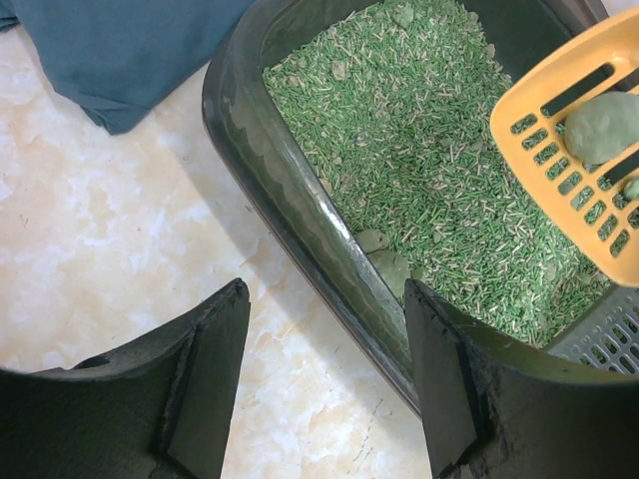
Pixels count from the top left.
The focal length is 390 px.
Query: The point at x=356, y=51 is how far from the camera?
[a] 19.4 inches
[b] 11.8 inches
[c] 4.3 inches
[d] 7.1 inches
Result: [b] 11.8 inches
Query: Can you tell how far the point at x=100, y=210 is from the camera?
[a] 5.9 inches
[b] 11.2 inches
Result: [b] 11.2 inches
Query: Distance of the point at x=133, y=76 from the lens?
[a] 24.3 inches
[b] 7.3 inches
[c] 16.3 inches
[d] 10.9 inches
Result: [d] 10.9 inches
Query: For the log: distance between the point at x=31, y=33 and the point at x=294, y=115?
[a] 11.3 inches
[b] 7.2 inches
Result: [b] 7.2 inches
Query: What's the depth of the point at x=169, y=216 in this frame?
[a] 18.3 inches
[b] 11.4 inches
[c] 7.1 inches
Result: [b] 11.4 inches
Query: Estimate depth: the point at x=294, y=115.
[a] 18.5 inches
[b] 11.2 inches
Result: [b] 11.2 inches
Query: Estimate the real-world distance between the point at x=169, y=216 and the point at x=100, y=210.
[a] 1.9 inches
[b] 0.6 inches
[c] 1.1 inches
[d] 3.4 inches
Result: [a] 1.9 inches
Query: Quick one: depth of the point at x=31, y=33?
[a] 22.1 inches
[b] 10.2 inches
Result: [b] 10.2 inches
